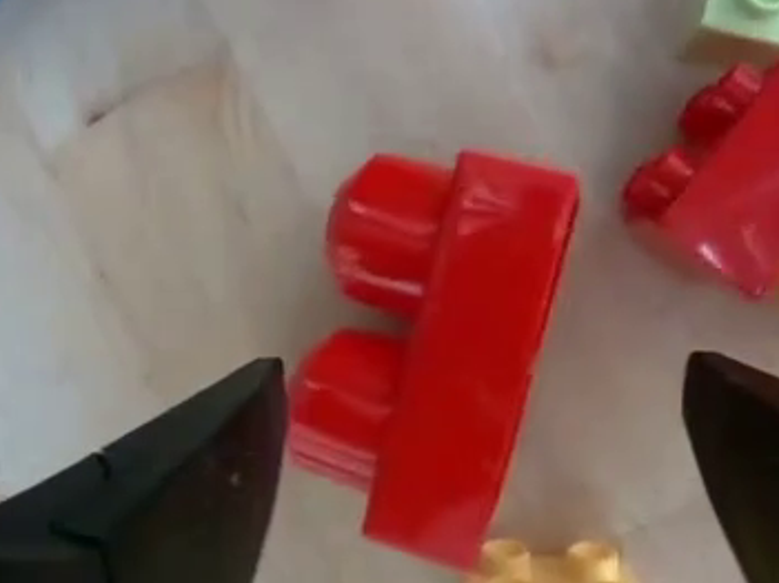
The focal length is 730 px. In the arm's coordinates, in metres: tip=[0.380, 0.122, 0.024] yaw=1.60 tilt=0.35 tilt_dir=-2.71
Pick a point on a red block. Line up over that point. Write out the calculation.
Red block: at (438, 384)
Spot straight below the gripper: (505, 393)
Offset right in the image ≈ -0.010 m
Offset up in the image ≈ 0.001 m
Image right, in the arm's axes = (cos(yaw), sin(yaw)) = (cos(1.60), sin(1.60)) = (-0.029, 1.000)
Image up, in the arm's axes = (-sin(yaw), cos(yaw)) = (-1.000, -0.029)
Move = offset right * image right + offset up * image up = -0.010 * (-0.029, 1.000) + 0.001 * (-1.000, -0.029) = (-0.001, -0.010) m
Target = tip + move = (0.380, 0.122) + (-0.001, -0.010) = (0.379, 0.112) m
Length of the move = sqrt((-0.001)^2 + (-0.010)^2) = 0.010 m
Lined up before the move (within 0.02 m)? 0.010 < 0.02, so yes
